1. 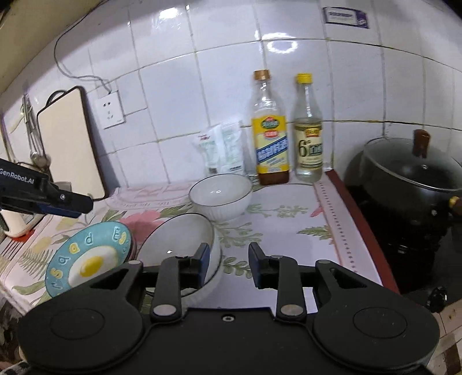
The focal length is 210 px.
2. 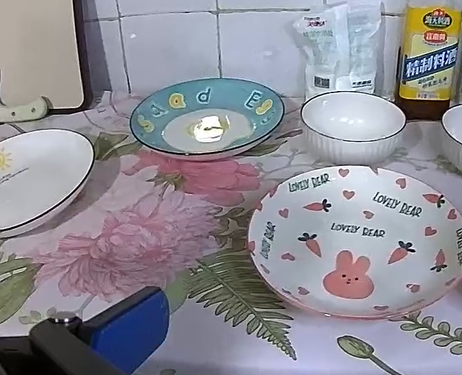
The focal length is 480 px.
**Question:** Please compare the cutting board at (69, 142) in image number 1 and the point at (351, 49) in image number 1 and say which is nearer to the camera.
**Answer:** The point at (351, 49) in image number 1.

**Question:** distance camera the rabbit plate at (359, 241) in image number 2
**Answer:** Its depth is about 17.5 inches.

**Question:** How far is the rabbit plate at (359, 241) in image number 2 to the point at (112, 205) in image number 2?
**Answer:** roughly 10.6 inches

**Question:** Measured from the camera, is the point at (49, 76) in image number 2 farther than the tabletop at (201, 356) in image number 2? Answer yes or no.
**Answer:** yes

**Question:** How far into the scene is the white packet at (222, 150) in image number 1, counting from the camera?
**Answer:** I'd estimate 19.4 inches.

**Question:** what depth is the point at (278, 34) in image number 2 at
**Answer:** The depth is 26.0 inches.

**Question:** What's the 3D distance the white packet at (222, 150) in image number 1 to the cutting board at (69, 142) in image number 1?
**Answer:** They're about 19.3 inches apart.

